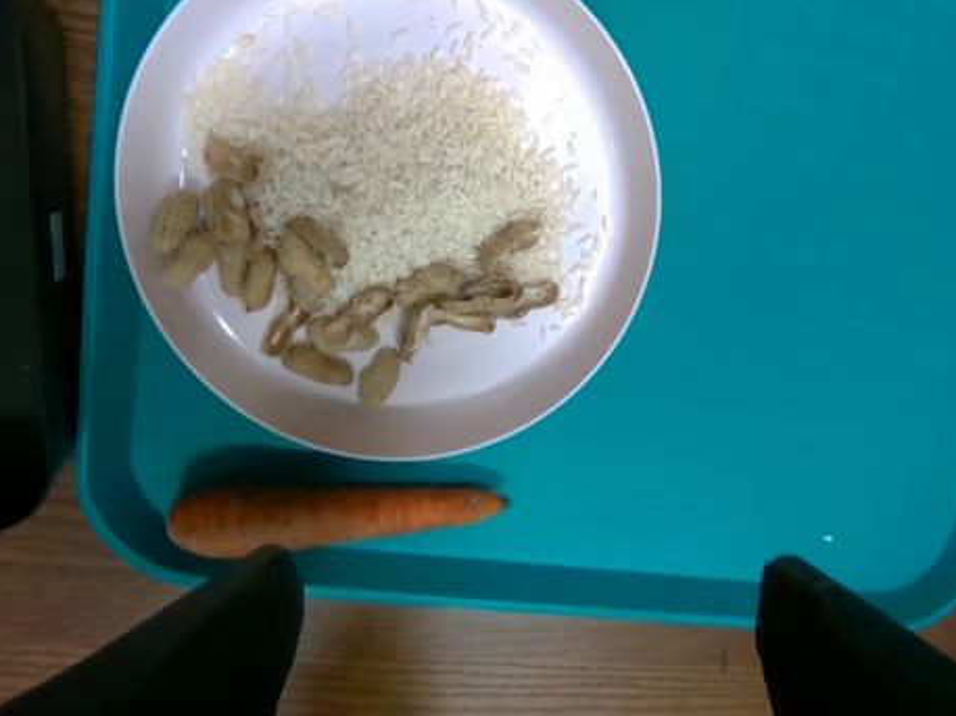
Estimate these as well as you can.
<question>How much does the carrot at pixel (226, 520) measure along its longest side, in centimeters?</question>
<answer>~12.5 centimeters</answer>
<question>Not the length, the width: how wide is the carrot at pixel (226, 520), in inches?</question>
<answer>~0.8 inches</answer>
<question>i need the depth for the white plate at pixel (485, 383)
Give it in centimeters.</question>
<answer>~27.5 centimeters</answer>
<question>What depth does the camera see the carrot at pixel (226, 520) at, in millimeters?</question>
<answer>~252 millimeters</answer>
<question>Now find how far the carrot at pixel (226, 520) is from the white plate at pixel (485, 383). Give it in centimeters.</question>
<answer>~11.0 centimeters</answer>
